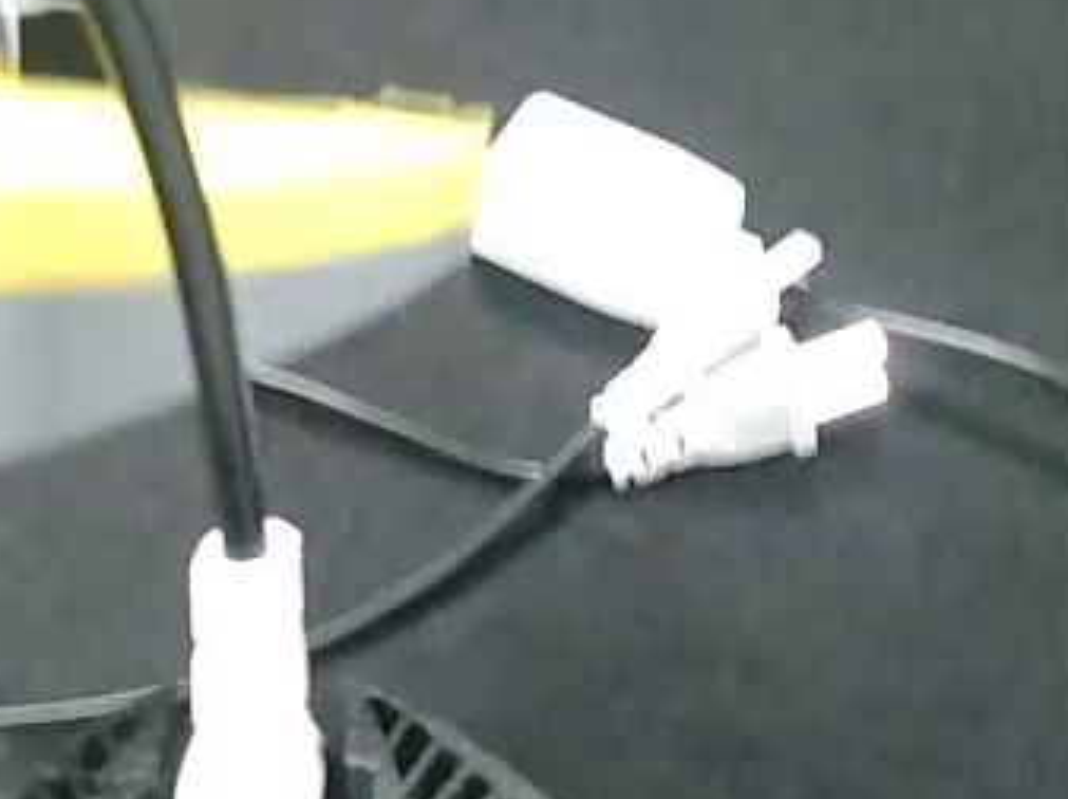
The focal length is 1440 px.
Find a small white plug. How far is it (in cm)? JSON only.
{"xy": [765, 407], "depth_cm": 26.0}
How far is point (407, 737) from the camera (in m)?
0.123
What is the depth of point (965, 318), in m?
0.282
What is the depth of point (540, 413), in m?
0.281
